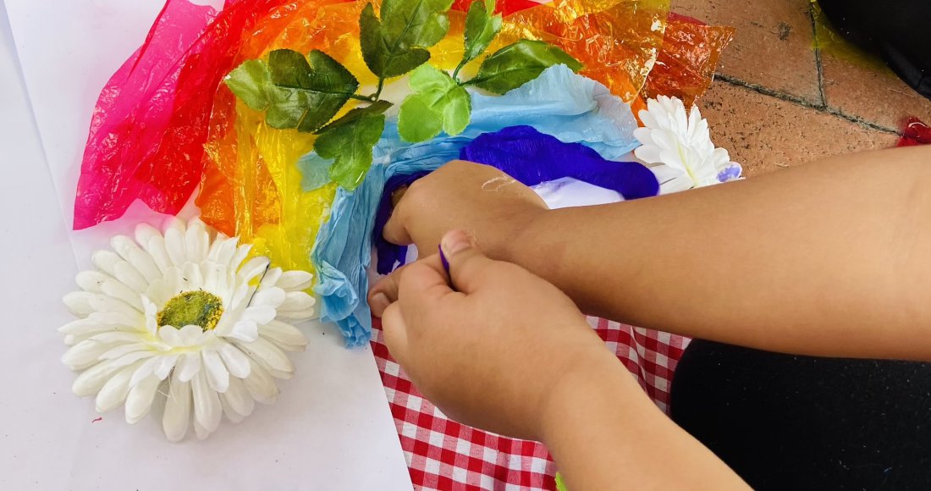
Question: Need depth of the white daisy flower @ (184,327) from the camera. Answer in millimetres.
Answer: It's 406 mm away.

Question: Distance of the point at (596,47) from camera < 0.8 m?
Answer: yes

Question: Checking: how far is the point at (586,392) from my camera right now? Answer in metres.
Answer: Close to 0.331 m.

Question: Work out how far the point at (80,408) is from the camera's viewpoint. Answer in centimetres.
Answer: 43.6 cm from the camera.

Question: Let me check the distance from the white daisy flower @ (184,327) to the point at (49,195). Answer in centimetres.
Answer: Roughly 12.4 cm in a straight line.

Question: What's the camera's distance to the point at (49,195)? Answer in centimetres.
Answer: About 47.4 cm from the camera.

